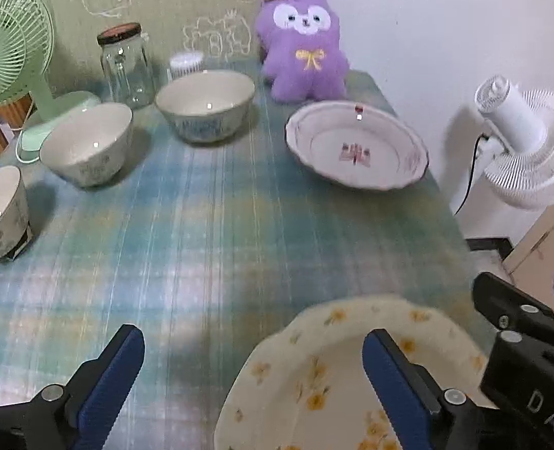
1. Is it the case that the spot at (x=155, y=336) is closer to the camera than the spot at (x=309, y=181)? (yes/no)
yes
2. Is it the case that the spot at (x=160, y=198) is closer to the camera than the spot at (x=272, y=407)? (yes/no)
no
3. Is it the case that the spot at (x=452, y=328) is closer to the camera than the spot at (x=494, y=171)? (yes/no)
yes
